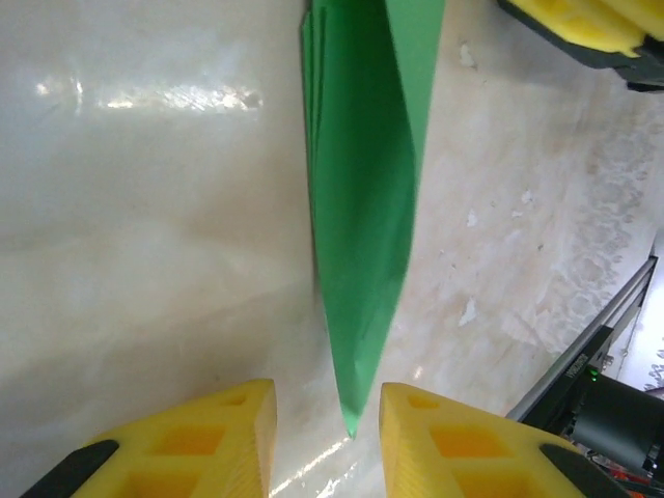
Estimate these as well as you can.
What distance separates the point at (x=384, y=166) from the camera? Approx. 3.3 in
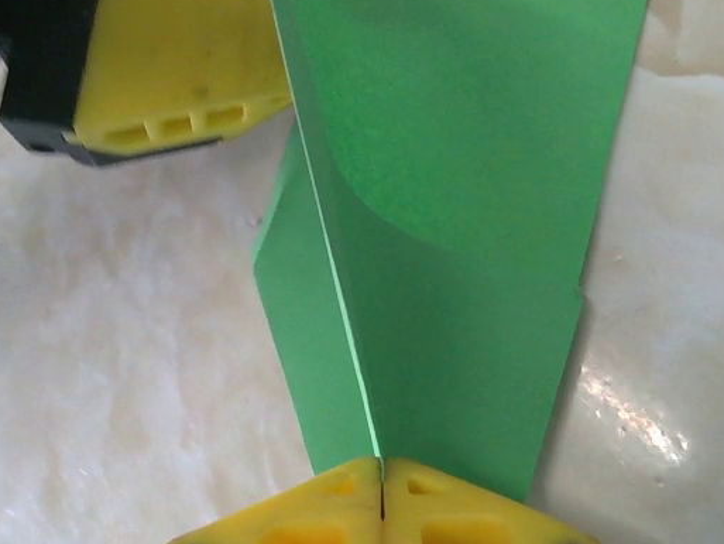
What distance separates the point at (x=608, y=173) from the camera? Approx. 4.6 in
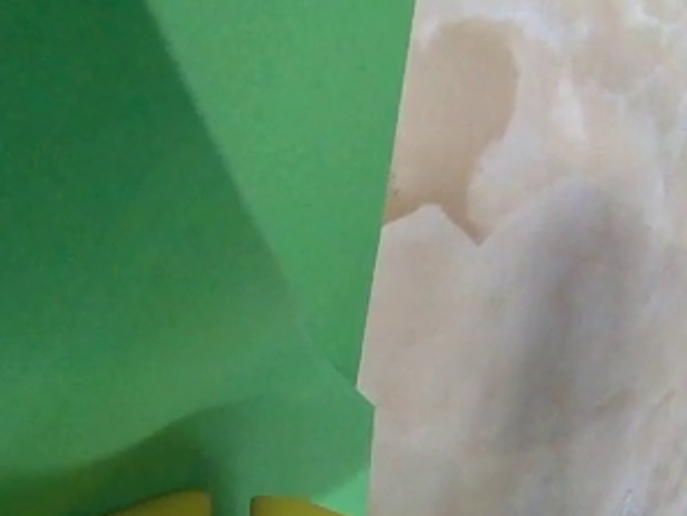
What distance separates the point at (x=667, y=163) from the camera? Approx. 7.3 in
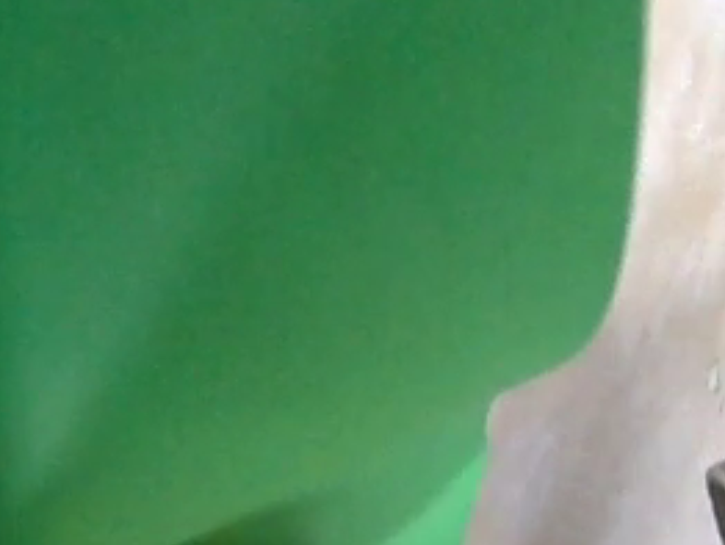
What distance separates the point at (x=491, y=120) from the camera? Approx. 3.2 in
